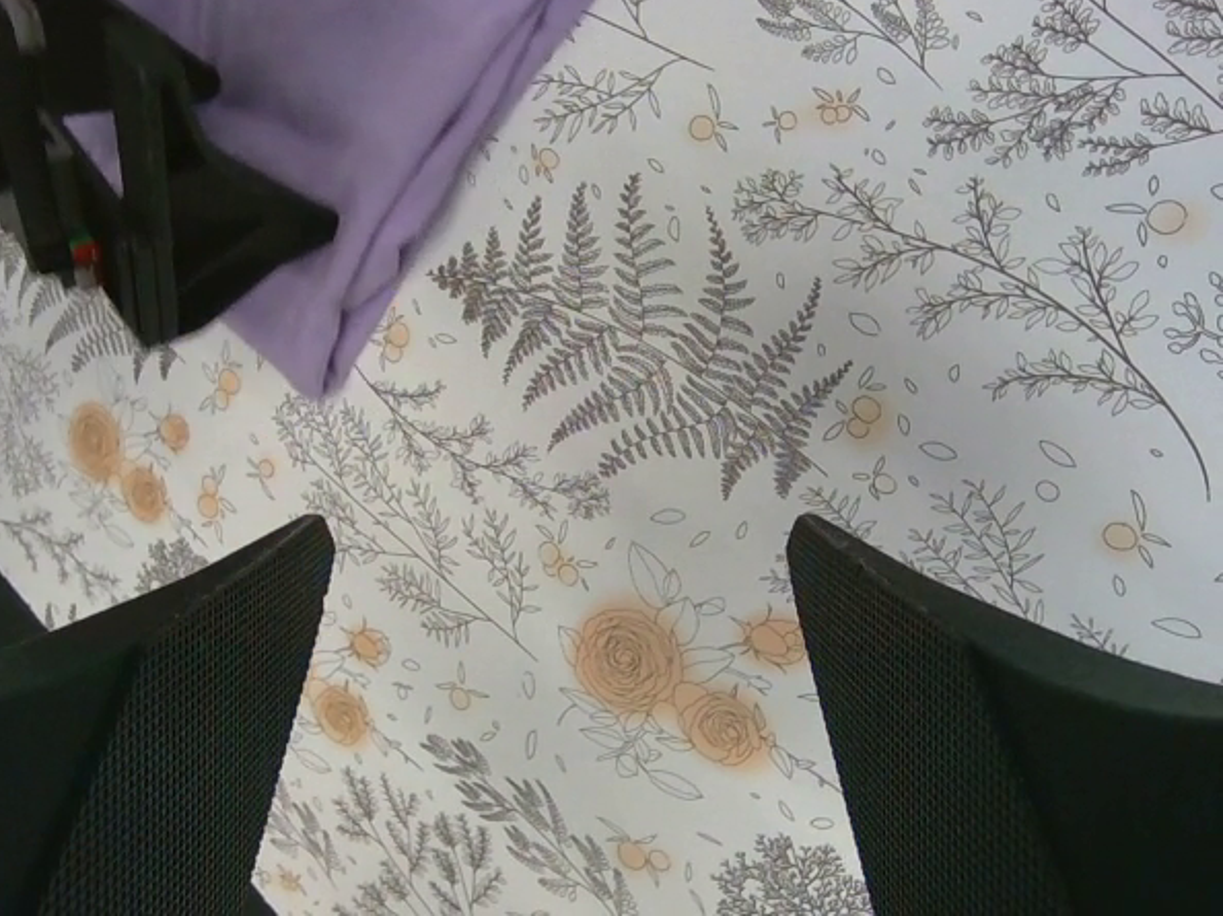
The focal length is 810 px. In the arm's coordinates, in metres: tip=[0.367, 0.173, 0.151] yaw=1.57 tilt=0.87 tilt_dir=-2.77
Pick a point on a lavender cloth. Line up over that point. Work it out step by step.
Lavender cloth: pixel (369, 50)
Where the gripper would land: (724, 457)
Offset right in the image ~ -0.133 m
Offset up in the image ~ 0.148 m
Image right, in the arm's axes = (cos(yaw), sin(yaw)) = (cos(1.57), sin(1.57)) = (0.001, 1.000)
Image up, in the arm's axes = (-sin(yaw), cos(yaw)) = (-1.000, 0.001)
Move = offset right * image right + offset up * image up = -0.133 * (0.001, 1.000) + 0.148 * (-1.000, 0.001) = (-0.148, -0.133) m
Target = tip + move = (0.367, 0.173) + (-0.148, -0.133) = (0.219, 0.040) m
Length of the move = sqrt((-0.148)**2 + (-0.133)**2) = 0.199 m
Lined up already (within 0.02 m)? 0.199 >= 0.02, so no
